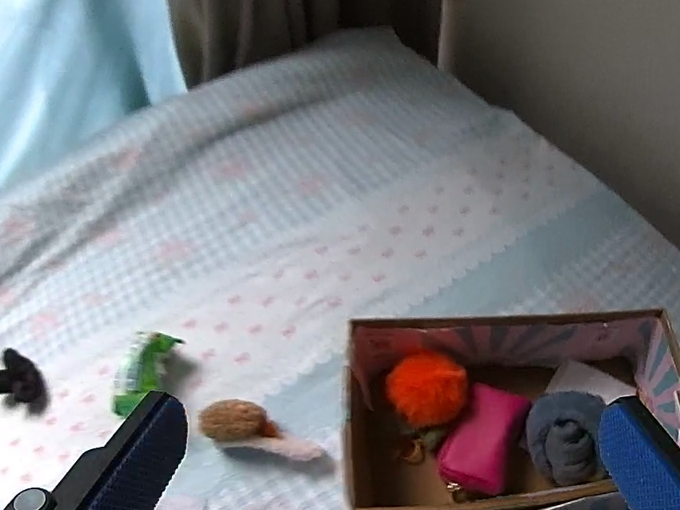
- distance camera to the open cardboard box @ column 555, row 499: 34.2cm.
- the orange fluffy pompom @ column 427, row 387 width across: 7.5cm.
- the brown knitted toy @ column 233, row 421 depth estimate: 44.5cm.
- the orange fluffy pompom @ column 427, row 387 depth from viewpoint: 44.4cm.
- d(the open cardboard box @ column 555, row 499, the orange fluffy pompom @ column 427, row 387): 15.7cm.
